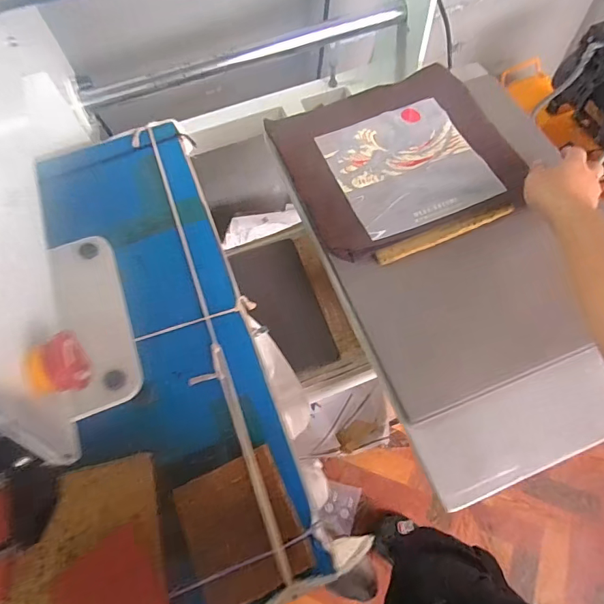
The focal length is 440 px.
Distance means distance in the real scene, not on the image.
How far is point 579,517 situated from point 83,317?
144.6 cm

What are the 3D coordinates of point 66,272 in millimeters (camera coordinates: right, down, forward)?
(-238, -30, 448)

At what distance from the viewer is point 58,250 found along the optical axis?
45.6 centimetres

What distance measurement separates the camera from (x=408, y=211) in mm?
593

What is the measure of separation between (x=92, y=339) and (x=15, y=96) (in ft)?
0.79

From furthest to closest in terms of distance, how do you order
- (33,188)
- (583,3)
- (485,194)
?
(583,3)
(485,194)
(33,188)

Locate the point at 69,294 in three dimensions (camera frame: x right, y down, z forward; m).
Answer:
(-0.227, -0.008, 0.435)

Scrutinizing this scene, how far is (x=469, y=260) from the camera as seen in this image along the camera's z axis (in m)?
0.58

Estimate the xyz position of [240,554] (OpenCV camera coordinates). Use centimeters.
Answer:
(-5.5, 22.7, 40.2)

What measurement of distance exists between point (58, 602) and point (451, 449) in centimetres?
40.6

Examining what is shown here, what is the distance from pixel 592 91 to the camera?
980 millimetres

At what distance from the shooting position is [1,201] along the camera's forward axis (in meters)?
0.31

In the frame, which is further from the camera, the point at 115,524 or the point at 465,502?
the point at 465,502

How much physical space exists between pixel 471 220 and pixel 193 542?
496 millimetres

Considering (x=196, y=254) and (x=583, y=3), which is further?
(x=583, y=3)

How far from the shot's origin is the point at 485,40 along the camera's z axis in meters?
1.19

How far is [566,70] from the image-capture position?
100.5cm

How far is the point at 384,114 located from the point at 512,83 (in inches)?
34.39

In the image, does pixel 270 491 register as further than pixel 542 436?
No

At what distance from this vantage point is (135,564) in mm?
394

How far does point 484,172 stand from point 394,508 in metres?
1.01

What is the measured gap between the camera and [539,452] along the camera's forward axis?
48.8 cm

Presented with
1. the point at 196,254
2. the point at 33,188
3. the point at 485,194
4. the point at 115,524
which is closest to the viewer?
the point at 33,188
